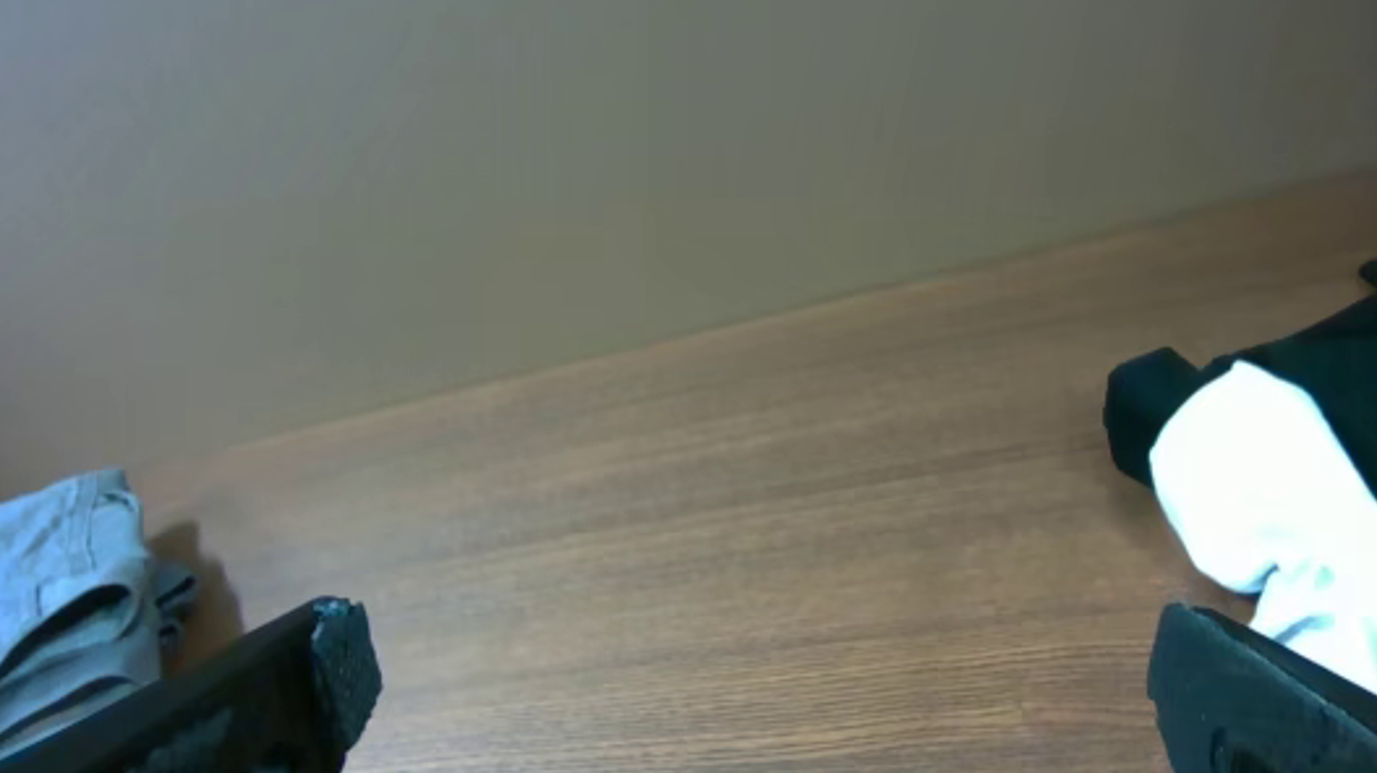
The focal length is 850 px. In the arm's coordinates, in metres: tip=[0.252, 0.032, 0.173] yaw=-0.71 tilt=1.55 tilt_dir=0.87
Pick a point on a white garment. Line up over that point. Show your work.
White garment: pixel (1289, 534)
Spot straight below the gripper: below the picture
Offset right in the picture: about 0.134 m
Offset up in the picture: about 0.157 m
Picture right, in the arm's axes = (cos(yaw), sin(yaw)) = (cos(-0.71), sin(-0.71)) = (0.758, -0.652)
Picture up, in the arm's axes = (-sin(yaw), cos(yaw)) = (0.652, 0.758)
Move = offset right * picture right + offset up * picture up = 0.134 * (0.758, -0.652) + 0.157 * (0.652, 0.758) = (0.204, 0.032) m
Goal = tip + move = (0.252, 0.032) + (0.204, 0.032) = (0.456, 0.064) m
Length of the move = sqrt(0.204^2 + 0.032^2) = 0.206 m
Lined up already (within 0.02 m)? 0.206 >= 0.02, so no
